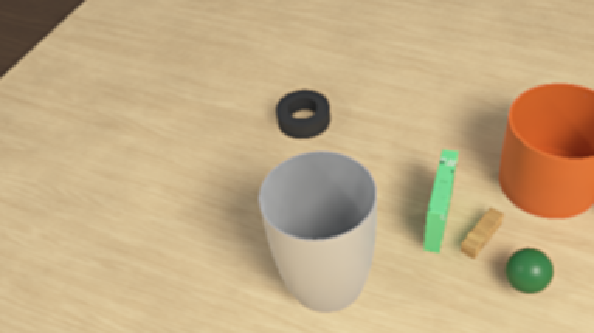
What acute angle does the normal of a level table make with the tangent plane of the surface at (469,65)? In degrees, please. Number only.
90
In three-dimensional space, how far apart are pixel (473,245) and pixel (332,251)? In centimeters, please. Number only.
16
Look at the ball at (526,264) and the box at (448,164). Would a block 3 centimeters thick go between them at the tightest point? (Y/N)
Y.
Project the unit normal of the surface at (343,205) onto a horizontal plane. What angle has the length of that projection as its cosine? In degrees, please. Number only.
4
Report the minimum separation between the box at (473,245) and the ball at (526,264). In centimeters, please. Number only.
3
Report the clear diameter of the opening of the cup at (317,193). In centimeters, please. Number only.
9
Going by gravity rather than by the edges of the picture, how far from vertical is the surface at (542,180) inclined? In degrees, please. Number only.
1
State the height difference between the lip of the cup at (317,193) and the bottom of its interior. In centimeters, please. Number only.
11
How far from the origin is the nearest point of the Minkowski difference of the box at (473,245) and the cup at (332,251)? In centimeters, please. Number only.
9
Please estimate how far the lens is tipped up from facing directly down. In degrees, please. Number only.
43
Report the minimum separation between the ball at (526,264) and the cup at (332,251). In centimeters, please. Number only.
11
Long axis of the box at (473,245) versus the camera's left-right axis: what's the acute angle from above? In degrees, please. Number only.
50
